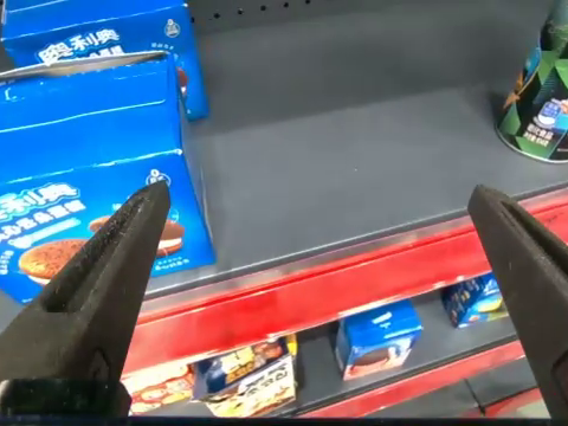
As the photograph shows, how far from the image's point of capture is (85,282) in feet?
0.286

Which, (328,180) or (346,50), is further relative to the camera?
(346,50)

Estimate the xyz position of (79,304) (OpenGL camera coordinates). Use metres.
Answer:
(-0.043, -0.019, -0.082)

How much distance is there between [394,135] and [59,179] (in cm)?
22.6

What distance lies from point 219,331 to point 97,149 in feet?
0.409

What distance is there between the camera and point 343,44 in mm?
373

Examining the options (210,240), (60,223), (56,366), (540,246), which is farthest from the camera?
(210,240)

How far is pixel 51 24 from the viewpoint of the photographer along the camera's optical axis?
0.821 feet

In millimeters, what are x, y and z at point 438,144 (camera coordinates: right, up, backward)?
(115, 51, -287)

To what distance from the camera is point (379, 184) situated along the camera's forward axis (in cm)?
26.5

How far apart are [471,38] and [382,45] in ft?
0.304

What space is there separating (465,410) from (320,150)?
2.815 feet

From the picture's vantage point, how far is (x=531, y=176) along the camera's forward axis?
26.7 cm

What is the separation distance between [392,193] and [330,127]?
0.076 metres

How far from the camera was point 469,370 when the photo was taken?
62.0 cm

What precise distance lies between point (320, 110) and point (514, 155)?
5.84 inches

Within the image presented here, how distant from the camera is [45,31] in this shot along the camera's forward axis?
9.70 inches

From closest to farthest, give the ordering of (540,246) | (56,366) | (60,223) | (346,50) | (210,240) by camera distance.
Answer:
(56,366) → (540,246) → (60,223) → (210,240) → (346,50)

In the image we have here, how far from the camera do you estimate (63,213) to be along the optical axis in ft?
0.581

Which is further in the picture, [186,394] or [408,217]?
[186,394]

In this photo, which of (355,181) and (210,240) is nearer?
(210,240)

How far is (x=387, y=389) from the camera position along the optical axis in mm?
586

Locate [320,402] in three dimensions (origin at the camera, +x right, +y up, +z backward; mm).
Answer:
(54, -283, -572)
